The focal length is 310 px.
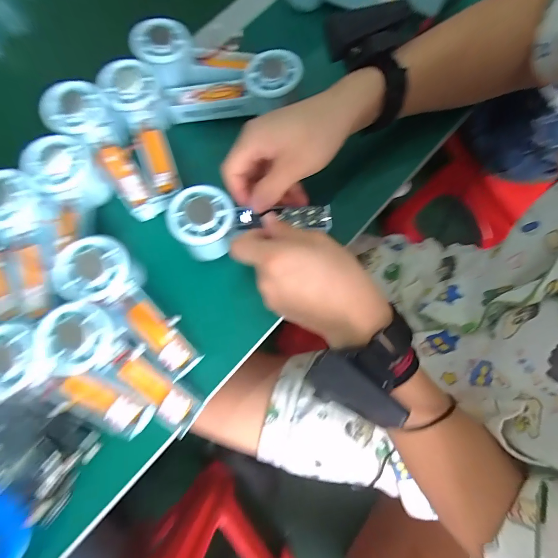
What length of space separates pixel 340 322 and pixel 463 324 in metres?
0.193

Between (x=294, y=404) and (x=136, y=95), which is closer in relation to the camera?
(x=136, y=95)

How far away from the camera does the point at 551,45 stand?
0.884 ft

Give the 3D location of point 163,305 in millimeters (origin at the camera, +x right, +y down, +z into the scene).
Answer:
(-122, 28, 323)

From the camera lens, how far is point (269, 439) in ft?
1.387

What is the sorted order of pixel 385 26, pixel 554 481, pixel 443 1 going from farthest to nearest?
1. pixel 443 1
2. pixel 385 26
3. pixel 554 481

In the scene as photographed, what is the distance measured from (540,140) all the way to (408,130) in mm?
378

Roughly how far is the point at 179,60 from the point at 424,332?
1.379 feet

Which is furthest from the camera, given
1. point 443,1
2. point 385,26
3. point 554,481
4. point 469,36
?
point 443,1

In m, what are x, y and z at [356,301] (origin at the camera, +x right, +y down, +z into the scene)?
(0.061, 0.018, 0.244)

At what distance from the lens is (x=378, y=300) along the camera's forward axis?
0.245 m

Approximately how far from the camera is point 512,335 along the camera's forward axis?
247 millimetres

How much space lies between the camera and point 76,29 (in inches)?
25.45

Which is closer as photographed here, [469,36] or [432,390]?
[432,390]

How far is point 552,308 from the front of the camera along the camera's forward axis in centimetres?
22.3

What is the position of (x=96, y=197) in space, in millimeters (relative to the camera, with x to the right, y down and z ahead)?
(-191, -85, 320)

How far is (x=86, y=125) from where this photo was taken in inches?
12.28

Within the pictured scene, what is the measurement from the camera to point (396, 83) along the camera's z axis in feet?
0.892

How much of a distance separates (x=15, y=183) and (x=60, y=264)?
101mm

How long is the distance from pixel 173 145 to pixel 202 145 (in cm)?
3.5

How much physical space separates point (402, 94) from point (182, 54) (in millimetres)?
235

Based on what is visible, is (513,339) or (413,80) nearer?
(513,339)

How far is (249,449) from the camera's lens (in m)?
0.441
